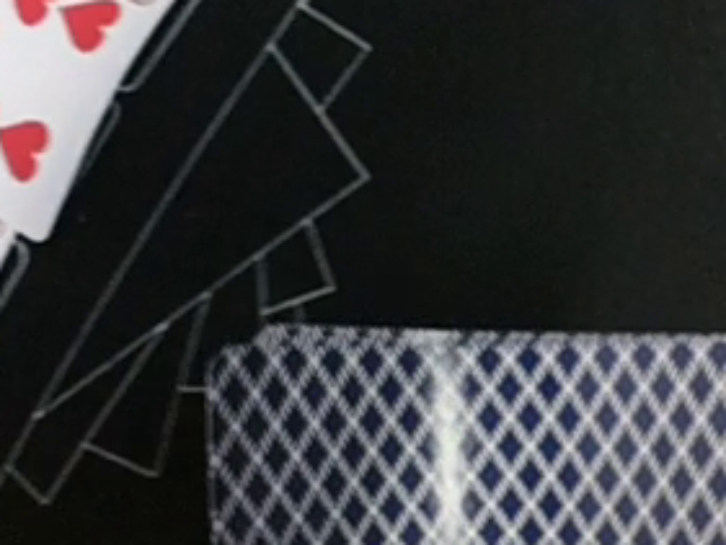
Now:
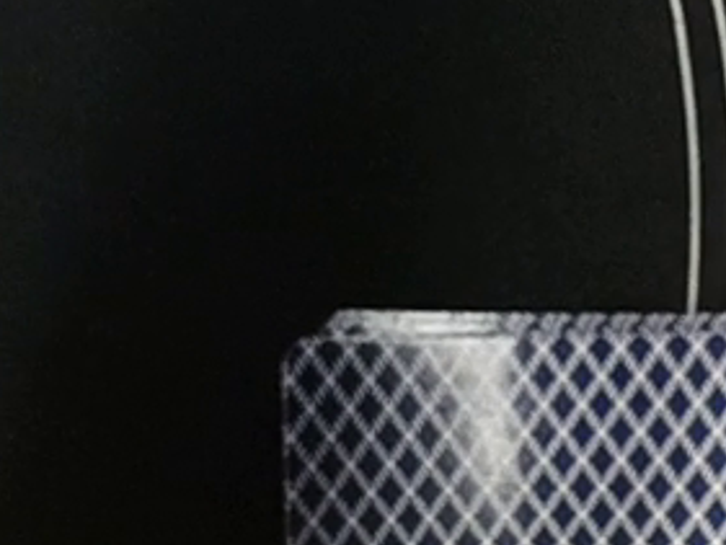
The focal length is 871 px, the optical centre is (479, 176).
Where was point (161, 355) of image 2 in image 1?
[560, 317]
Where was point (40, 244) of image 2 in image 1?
[451, 215]
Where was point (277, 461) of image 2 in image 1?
hidden
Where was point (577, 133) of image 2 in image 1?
out of view
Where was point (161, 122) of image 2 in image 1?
[578, 135]
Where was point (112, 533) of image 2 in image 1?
hidden
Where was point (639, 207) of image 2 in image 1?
out of view
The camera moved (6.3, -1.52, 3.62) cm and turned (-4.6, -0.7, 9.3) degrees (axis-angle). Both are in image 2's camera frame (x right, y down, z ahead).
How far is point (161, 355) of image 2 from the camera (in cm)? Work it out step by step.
Match in image 1: (560, 317)
Lens distortion: too large to triangulate
Estimated depth ≈ 11.4 cm
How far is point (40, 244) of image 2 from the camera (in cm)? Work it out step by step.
Match in image 1: (451, 215)
Lens distortion: too large to triangulate
Estimated depth ≈ 11.9 cm
